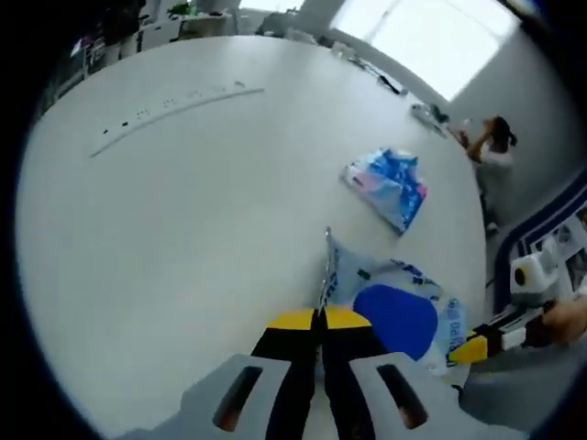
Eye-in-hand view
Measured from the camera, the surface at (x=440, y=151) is 52.2 centimetres away.
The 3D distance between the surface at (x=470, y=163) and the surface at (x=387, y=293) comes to 117.8 centimetres.
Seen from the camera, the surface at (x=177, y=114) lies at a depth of 17.5 centimetres.
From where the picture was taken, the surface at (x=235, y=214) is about 15.2 centimetres away.
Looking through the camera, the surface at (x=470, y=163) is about 82.2 centimetres away.
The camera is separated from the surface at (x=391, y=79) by 106.6 centimetres.
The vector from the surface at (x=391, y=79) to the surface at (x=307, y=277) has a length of 158.6 centimetres.
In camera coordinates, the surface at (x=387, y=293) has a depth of 15.7 centimetres.
